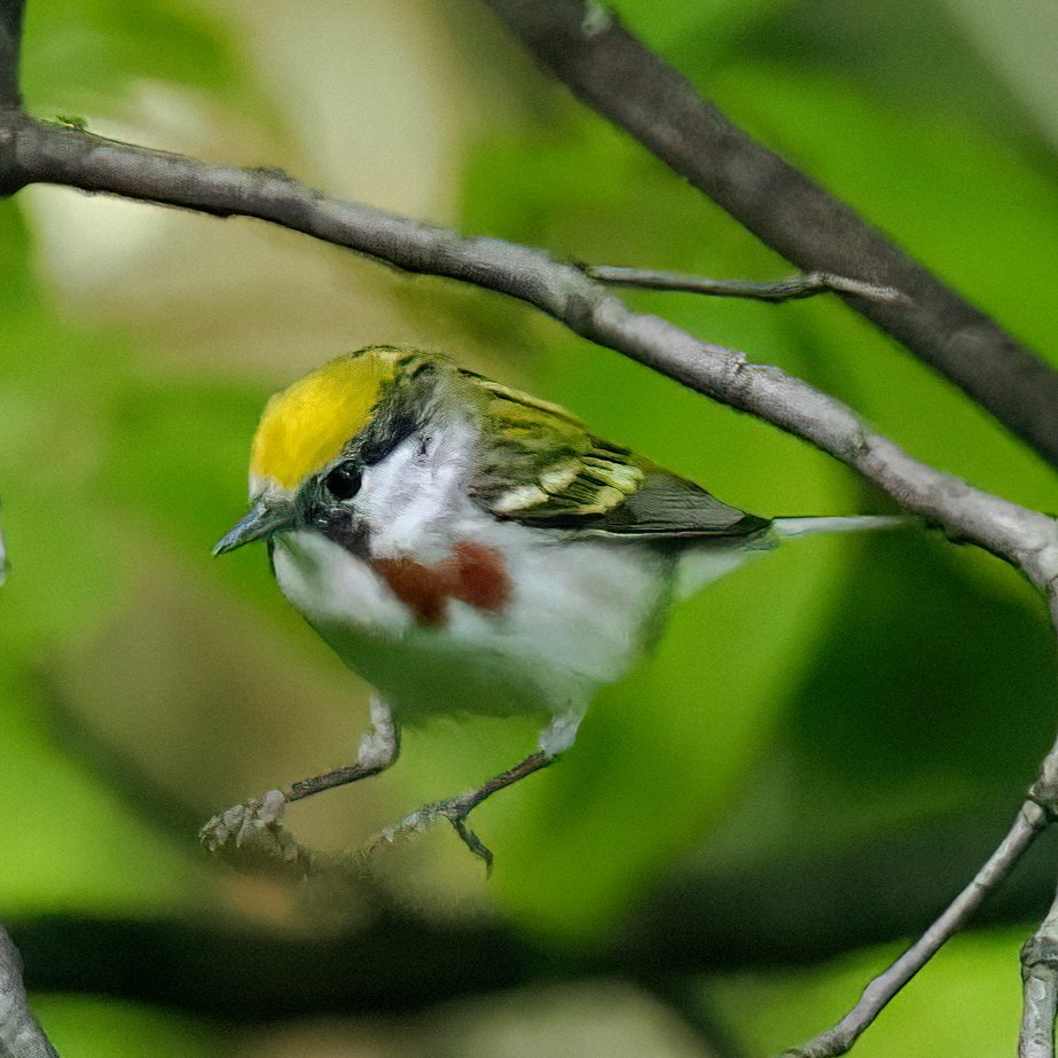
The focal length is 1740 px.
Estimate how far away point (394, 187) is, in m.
0.291
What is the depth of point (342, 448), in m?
0.256
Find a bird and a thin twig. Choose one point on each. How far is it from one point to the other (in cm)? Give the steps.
Bird: at (470, 557), depth ≈ 26.4 cm
Thin twig: at (744, 285), depth ≈ 26.7 cm
Gap across the image ≈ 5.9 cm
Depth gap = 26.7 − 26.4 = 0.3 cm
Straight-line distance = √(gap across the image² + depth gap²) = √(5.9² + 0.3²) = 5.9 cm
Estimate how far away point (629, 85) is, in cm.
28.7
